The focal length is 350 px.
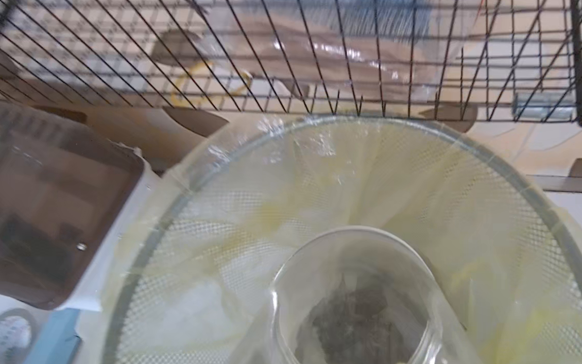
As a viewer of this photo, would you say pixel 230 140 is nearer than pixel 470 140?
No

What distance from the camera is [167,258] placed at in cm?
24.2

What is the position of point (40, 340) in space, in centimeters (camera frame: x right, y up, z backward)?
(-33.8, -20.6, -53.1)

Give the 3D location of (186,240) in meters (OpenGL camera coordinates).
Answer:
(-0.069, -0.038, -0.251)

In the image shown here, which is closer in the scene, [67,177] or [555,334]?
[555,334]

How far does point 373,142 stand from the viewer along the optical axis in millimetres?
234

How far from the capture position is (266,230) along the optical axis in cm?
30.1

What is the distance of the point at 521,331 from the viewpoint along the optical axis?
0.177m

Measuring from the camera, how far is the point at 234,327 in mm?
290

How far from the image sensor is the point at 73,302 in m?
0.441

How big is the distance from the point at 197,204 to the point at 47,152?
27.1cm

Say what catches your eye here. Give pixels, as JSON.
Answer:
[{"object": "clear glass jar", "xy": [357, 322]}]

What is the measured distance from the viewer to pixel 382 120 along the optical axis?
22.1 cm

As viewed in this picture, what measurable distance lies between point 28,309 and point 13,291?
8.34 inches

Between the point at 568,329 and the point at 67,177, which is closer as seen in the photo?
the point at 568,329

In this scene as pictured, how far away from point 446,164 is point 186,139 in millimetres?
406

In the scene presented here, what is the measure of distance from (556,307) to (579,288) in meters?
0.016

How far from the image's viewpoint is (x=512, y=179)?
178 millimetres
